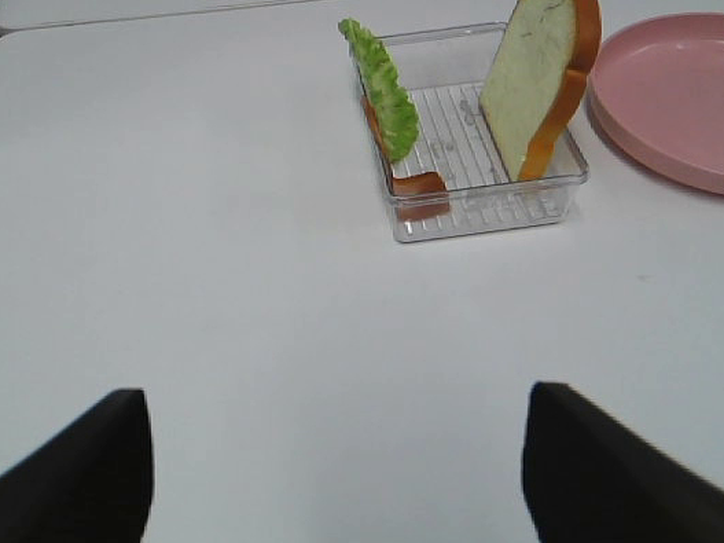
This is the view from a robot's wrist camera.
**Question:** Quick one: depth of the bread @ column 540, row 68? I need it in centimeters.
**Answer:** 46.1 cm, roughly.

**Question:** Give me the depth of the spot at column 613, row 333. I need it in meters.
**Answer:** It's about 0.426 m away.

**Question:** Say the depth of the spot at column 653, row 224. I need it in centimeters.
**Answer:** 48.4 cm, roughly.

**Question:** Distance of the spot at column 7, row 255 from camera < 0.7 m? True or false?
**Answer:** true

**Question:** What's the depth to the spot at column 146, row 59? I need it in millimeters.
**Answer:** 625 mm, roughly.

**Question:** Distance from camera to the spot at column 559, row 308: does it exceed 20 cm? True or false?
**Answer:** true

